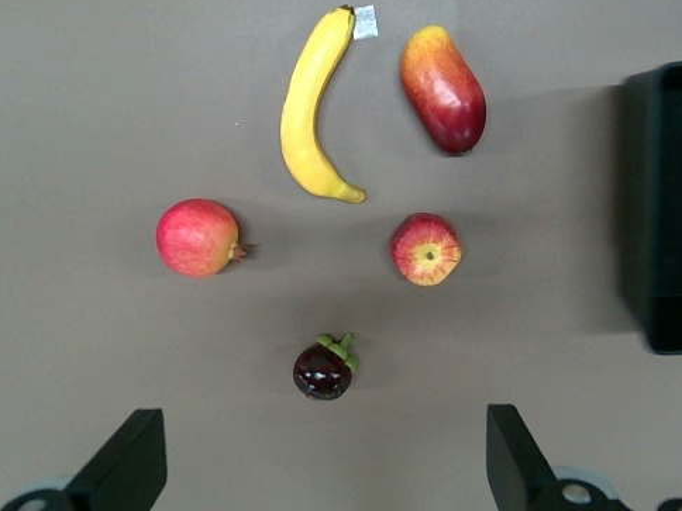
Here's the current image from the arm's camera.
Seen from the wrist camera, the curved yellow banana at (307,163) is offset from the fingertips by 44mm to the left.
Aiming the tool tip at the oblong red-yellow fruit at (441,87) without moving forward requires 80mm to the right and 146mm up.
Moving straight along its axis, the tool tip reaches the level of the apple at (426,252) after 352mm.
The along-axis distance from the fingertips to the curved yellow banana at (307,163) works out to 374mm.
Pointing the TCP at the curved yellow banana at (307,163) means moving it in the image up.
